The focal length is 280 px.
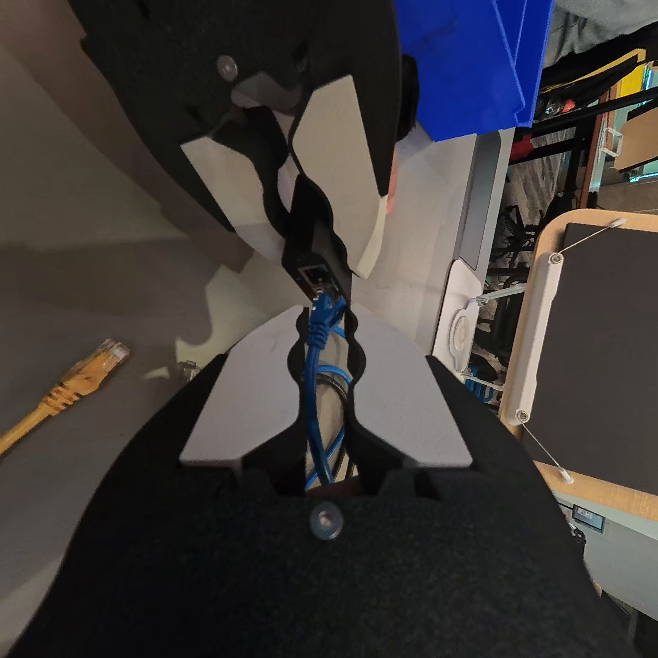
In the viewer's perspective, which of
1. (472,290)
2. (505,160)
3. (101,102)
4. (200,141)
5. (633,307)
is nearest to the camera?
(200,141)

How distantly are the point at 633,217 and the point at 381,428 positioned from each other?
456 mm

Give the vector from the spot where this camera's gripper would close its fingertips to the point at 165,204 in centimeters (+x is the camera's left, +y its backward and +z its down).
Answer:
(9.2, -1.3, -6.1)

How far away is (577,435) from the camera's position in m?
0.316

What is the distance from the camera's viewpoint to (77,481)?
0.145m

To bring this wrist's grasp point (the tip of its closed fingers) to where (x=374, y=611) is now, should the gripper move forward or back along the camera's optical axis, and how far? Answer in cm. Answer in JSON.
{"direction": "back", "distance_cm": 10.4}

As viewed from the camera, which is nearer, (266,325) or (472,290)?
(266,325)

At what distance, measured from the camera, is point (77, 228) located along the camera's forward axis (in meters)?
0.132

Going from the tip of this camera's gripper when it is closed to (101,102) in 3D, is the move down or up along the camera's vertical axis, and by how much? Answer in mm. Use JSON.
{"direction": "up", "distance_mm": 99}

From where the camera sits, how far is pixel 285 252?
0.122 m

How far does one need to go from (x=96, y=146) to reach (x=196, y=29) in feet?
0.310

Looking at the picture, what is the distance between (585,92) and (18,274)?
4.993 ft

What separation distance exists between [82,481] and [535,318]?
0.426m

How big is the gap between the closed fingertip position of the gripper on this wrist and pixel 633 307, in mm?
389

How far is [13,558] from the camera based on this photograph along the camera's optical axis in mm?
132

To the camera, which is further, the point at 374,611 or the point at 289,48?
the point at 289,48

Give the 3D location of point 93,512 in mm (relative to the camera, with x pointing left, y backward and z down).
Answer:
(46, -54, 35)

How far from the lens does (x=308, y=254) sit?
0.117 m

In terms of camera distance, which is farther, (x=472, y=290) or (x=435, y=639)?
(x=472, y=290)

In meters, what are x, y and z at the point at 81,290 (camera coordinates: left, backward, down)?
(0.122, -0.136, -0.019)

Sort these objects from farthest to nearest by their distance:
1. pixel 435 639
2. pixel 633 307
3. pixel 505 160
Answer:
pixel 505 160 → pixel 633 307 → pixel 435 639

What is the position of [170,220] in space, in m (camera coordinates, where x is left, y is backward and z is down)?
(0.091, -0.159, -0.062)

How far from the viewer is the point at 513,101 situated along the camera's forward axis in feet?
0.854

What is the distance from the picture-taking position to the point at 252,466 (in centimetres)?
6.4

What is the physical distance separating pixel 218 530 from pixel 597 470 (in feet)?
1.423

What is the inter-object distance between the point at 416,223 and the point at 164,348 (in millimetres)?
316

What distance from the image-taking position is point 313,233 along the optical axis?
0.118 metres
